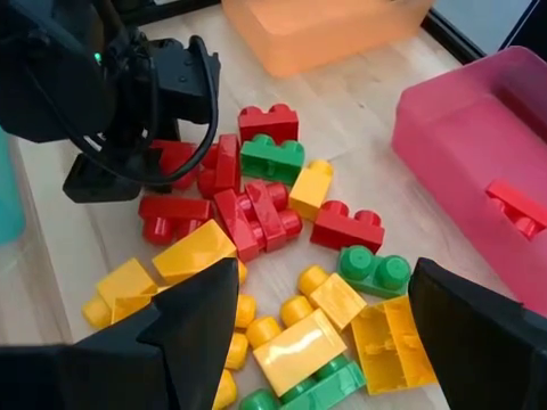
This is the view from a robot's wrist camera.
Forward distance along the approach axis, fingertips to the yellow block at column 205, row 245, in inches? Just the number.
7.5
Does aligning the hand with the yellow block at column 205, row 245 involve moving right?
no
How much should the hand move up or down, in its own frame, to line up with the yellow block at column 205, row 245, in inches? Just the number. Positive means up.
-3.4
